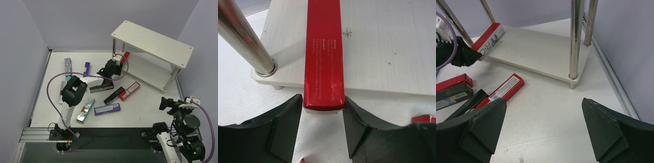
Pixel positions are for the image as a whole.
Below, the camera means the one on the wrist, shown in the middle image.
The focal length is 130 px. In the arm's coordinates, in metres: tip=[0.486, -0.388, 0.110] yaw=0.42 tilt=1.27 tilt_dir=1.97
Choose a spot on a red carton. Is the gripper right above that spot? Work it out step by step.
Red carton: at (324, 51)
Going straight down, the gripper lands at: (321, 98)
Gap right in the picture ~ 0.000 m
Gap up in the picture ~ 0.044 m
Picture right, in the arm's axes = (cos(yaw), sin(yaw)) = (cos(0.42), sin(0.42)) = (0.913, 0.408)
Picture up, in the arm's axes = (-sin(yaw), cos(yaw)) = (-0.408, 0.913)
Move = gap right * picture right + gap up * picture up = 0.000 * (0.913, 0.408) + 0.044 * (-0.408, 0.913) = (-0.018, 0.040) m
Target = tip + move = (0.486, -0.388) + (-0.018, 0.040) = (0.468, -0.348) m
Length of the move = sqrt((-0.018)**2 + 0.040**2) = 0.044 m
Lined up (within 0.02 m)? 0.044 >= 0.02, so no
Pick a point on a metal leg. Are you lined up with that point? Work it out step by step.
Metal leg: at (245, 37)
Going straight down, the gripper lands at: (321, 98)
Gap right in the picture ~ -0.069 m
Gap up in the picture ~ 0.040 m
Picture right, in the arm's axes = (cos(yaw), sin(yaw)) = (cos(0.42), sin(0.42)) = (0.913, 0.408)
Picture up, in the arm's axes = (-sin(yaw), cos(yaw)) = (-0.408, 0.913)
Move = gap right * picture right + gap up * picture up = -0.069 * (0.913, 0.408) + 0.040 * (-0.408, 0.913) = (-0.079, 0.008) m
Target = tip + move = (0.486, -0.388) + (-0.079, 0.008) = (0.407, -0.380) m
Length of the move = sqrt((-0.079)**2 + 0.008**2) = 0.079 m
Lined up (within 0.02 m)? 0.079 >= 0.02, so no
